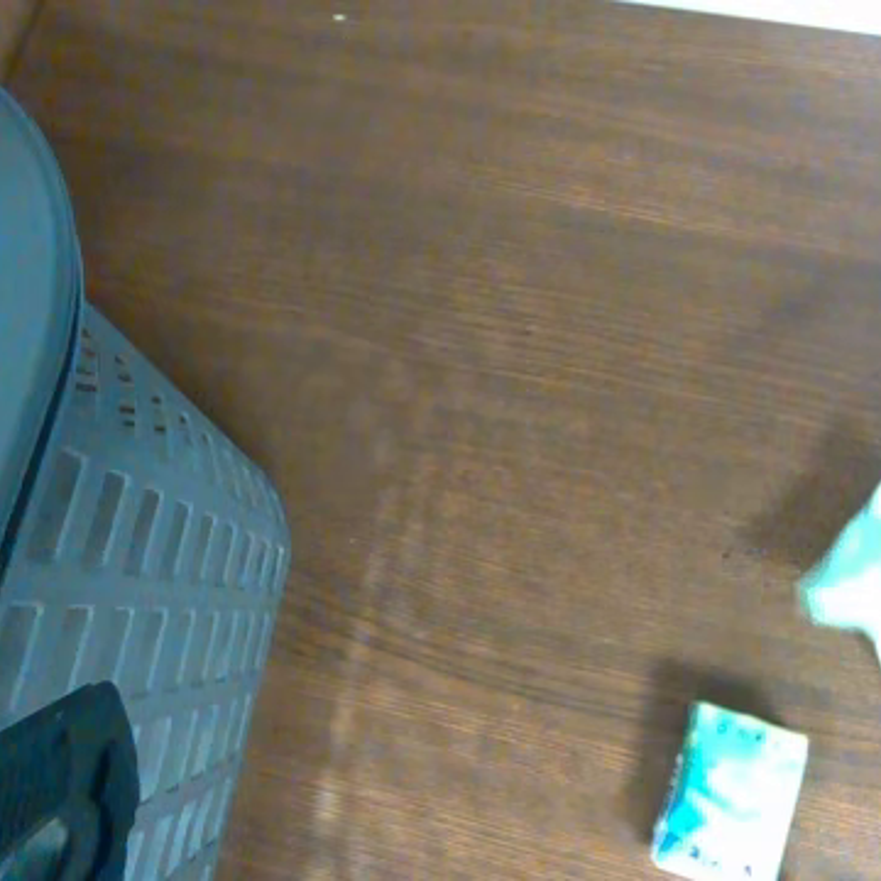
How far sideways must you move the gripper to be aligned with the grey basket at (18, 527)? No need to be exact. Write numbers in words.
left by ten centimetres
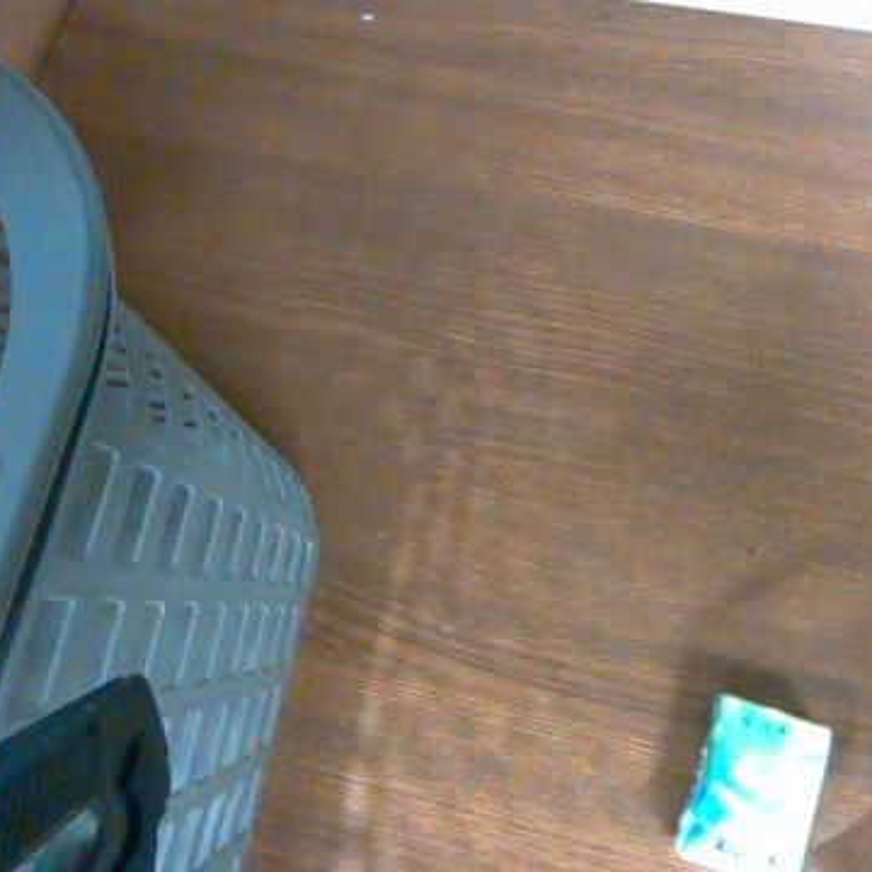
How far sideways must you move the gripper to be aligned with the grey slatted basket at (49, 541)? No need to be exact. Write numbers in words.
left by ten centimetres
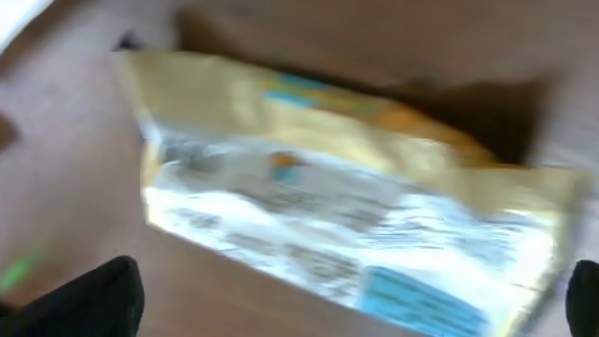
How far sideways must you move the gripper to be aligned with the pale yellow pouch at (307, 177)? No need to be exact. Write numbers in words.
left by two centimetres
